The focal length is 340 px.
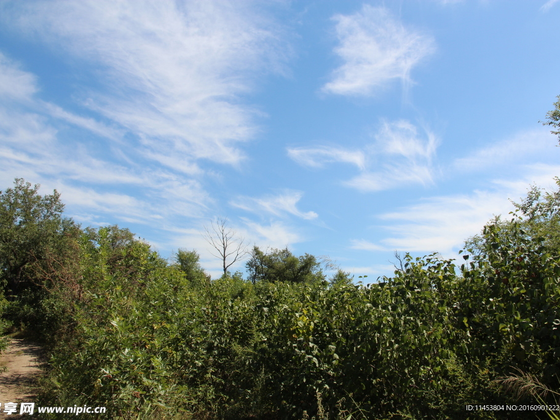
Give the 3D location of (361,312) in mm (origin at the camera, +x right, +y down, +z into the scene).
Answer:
(942, 1191, 3849)

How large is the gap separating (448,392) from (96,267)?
208 inches

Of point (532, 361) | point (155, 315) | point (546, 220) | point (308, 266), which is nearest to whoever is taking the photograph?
point (532, 361)

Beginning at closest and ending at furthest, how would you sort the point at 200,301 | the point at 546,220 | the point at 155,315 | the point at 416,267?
the point at 416,267
the point at 155,315
the point at 200,301
the point at 546,220

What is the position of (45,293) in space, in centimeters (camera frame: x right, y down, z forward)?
(-1218, 435, 1781)

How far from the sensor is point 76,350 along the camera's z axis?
5121 mm

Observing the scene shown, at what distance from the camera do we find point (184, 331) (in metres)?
6.01

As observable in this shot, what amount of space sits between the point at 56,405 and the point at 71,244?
16.4 metres

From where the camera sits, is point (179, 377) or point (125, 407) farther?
point (179, 377)

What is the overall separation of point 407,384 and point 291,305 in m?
1.99

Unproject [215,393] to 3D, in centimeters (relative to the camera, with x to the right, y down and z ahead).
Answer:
(-116, 332, 608)

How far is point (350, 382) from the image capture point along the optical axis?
3.73m

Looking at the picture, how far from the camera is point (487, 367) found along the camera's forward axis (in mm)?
3316

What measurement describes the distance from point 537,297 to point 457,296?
77 centimetres

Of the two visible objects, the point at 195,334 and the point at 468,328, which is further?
the point at 195,334

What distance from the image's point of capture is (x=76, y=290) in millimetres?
9638

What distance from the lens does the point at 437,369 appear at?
131 inches

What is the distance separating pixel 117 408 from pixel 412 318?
3.90m

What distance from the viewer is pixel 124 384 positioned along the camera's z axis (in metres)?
4.37

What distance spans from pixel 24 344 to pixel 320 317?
16601 millimetres

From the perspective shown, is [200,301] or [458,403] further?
[200,301]

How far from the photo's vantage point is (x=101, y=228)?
6669 millimetres

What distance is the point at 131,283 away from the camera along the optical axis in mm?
6467
